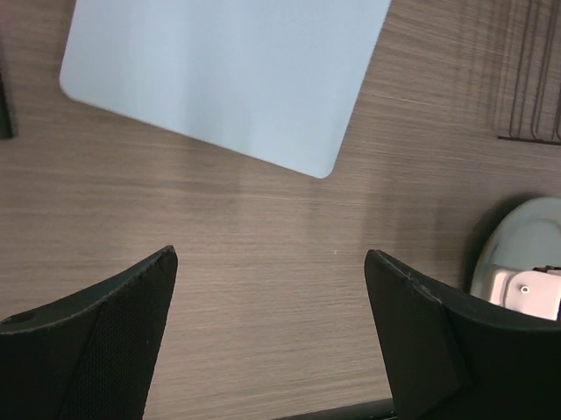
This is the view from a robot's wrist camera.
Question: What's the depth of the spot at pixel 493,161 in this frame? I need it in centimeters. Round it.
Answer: 40

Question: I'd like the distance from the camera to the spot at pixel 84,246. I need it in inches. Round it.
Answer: 10

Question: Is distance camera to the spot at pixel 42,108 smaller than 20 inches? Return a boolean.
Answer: True

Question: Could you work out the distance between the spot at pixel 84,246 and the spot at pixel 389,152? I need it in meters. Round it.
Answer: 0.28

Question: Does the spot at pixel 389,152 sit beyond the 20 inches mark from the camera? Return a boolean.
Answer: False

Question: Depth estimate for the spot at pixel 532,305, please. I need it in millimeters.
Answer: 247

